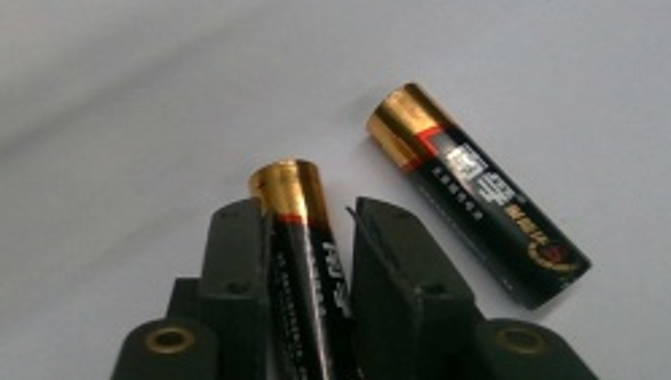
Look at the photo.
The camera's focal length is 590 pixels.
Straight-line distance, the spot at (340, 365) to the battery located at (311, 308): 1.0 cm.
For the spot at (322, 303) versus the spot at (286, 20), closer to the camera is the spot at (322, 303).
The distance from the camera to the battery located at (311, 308) is 9.2 cm.
A straight line from the spot at (486, 216) to the spot at (572, 68) would be 5.3 cm long.
The picture puts the spot at (340, 365) at a depth of 9.0 cm.
The 3D distance between the spot at (335, 28) and the spot at (219, 66) comes to 3.0 cm.
The actual distance between the spot at (322, 303) and the spot at (286, 20) is close to 7.8 cm.
